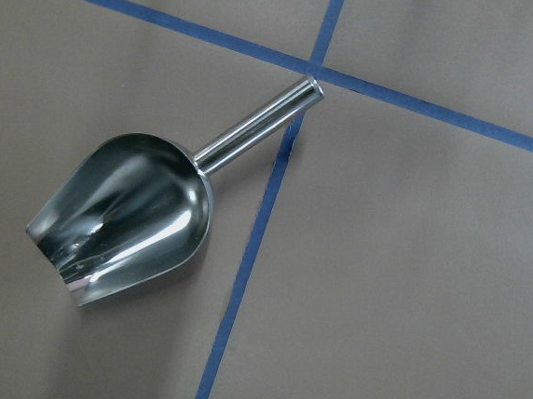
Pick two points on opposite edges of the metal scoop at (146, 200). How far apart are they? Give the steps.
True span ≈ 22.6 cm
Edge pixels: (55, 265), (315, 81)
Apparent span = sqrt((315 - 55)^2 + (265 - 81)^2) = 319 px
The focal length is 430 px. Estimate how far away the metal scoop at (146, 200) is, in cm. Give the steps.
Depth = focal length * true span / apparent span = 430 * 22.6 / 319 = 30.5 cm
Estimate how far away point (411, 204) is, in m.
0.329
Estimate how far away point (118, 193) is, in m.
0.300
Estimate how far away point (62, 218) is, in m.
0.307
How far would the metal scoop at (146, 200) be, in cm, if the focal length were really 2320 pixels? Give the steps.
Depth = focal length * true span / apparent span = 2320 * 22.6 / 319 = 164.4 cm
